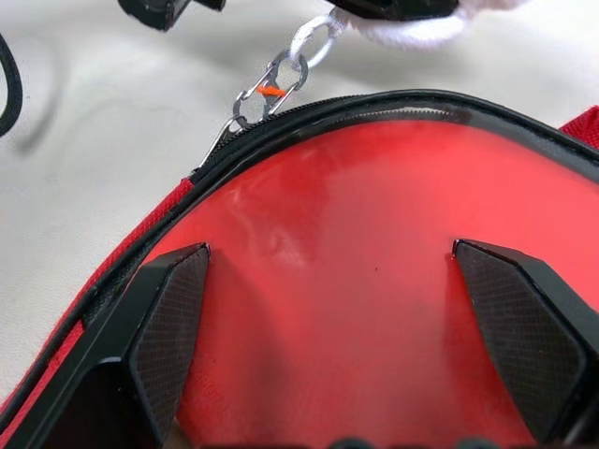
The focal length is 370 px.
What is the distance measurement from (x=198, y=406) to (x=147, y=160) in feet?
0.320

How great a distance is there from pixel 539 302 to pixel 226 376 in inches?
2.70

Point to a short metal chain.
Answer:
(271,88)

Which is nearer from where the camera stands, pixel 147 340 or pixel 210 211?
pixel 147 340

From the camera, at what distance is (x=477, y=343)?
3.59 inches

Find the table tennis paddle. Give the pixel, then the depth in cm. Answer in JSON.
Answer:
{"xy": [347, 281], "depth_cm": 10.2}

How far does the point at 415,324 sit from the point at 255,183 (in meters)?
0.062

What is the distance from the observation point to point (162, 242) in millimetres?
106

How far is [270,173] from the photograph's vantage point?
11.8 centimetres

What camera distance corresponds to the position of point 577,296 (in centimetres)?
6.7

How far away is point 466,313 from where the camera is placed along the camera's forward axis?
9.6cm

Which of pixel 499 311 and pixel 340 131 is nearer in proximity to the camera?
pixel 499 311

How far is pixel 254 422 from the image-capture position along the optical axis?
0.083 m

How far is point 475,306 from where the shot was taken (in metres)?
0.092

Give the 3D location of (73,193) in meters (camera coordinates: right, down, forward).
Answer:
(-0.083, -0.012, 0.137)

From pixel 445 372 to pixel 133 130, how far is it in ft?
0.468

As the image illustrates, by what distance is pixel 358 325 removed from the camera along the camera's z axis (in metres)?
0.095

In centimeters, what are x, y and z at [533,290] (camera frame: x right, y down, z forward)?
(4.6, 1.3, 7.0)

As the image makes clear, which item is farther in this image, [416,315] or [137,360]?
[416,315]
